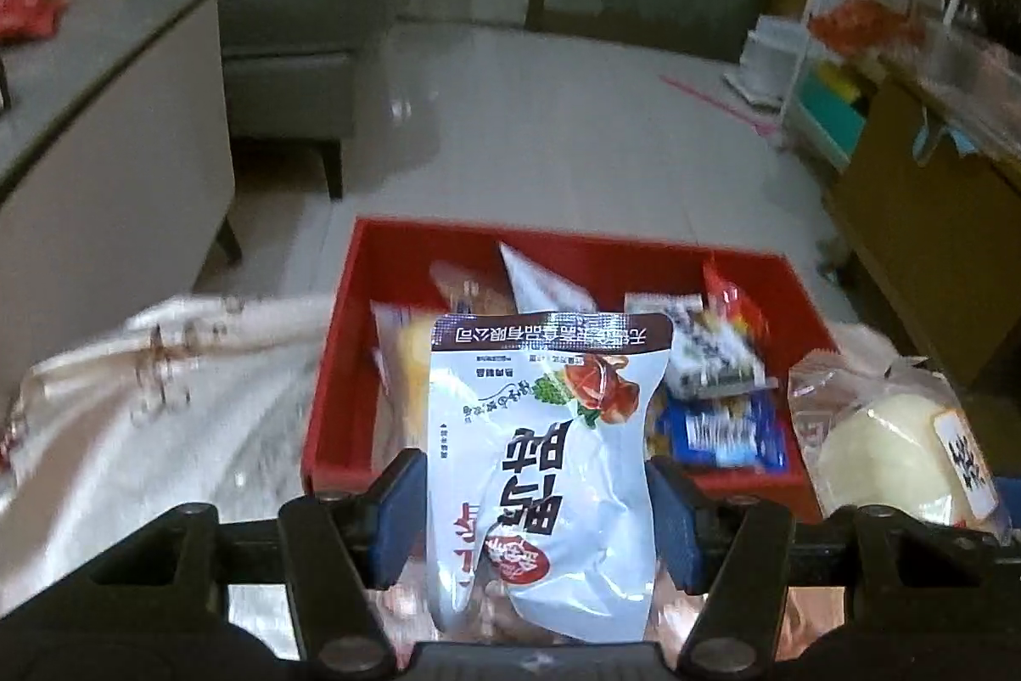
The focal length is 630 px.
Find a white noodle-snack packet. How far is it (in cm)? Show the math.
Pixel: (538, 402)
Edges: (531, 622), (554, 312)
Size in pixels = sqrt((554 - 531)**2 + (622 - 312)**2) = 311 px
Physical size ~ 7.7 cm
Depth = focal length * physical size / size in pixels = 630 * 7.7 / 311 = 15.6 cm
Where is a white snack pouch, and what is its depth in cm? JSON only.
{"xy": [538, 291], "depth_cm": 33.9}
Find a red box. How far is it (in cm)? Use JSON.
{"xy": [387, 264], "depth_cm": 38.0}
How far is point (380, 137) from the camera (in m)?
1.112
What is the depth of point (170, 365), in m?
0.332
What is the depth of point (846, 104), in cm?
105.8
